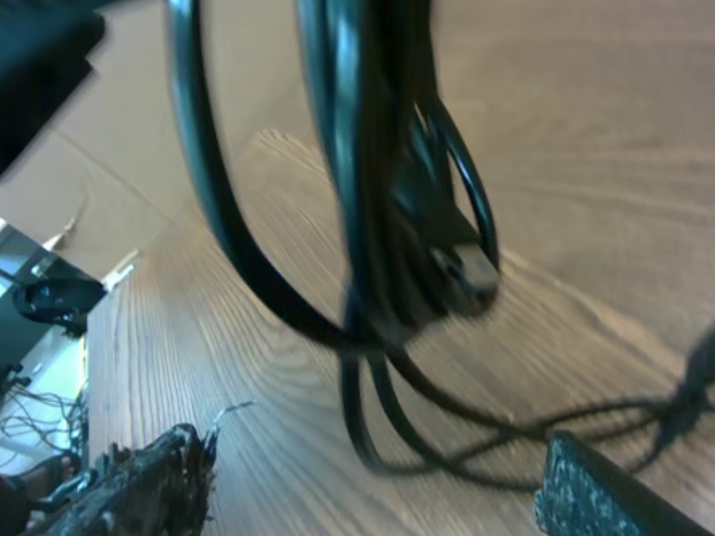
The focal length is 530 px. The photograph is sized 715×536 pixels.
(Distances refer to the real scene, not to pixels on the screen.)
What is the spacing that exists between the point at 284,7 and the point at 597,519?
89.9 centimetres

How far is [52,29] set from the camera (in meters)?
0.087

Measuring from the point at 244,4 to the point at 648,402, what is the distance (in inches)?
31.41

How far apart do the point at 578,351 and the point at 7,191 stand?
0.799 meters

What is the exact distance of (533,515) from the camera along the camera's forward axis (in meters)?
0.256

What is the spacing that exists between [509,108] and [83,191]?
0.648m

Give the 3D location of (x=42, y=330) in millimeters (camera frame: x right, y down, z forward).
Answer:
(-2097, 415, 3598)

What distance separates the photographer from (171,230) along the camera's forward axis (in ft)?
2.806

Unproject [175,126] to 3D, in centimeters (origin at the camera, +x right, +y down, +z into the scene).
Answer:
(-28.2, -22.0, 82.7)

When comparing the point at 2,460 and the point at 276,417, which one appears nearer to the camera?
the point at 276,417

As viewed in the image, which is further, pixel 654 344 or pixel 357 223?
pixel 654 344

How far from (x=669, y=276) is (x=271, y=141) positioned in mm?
639

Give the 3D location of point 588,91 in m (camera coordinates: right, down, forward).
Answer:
(0.188, -0.143, 0.412)

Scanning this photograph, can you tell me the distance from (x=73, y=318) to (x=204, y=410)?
3.430 metres

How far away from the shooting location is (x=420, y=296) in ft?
0.321

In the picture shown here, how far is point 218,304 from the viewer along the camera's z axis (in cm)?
60.1

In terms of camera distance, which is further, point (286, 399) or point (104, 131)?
point (104, 131)

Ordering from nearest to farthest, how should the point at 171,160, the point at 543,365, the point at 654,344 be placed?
the point at 654,344 → the point at 543,365 → the point at 171,160

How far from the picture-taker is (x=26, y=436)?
2.995 m

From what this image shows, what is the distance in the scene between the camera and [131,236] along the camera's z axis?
0.859 metres

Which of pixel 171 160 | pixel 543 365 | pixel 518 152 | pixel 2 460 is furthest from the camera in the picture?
pixel 2 460

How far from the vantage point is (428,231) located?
0.327 ft

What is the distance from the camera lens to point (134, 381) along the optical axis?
619 mm
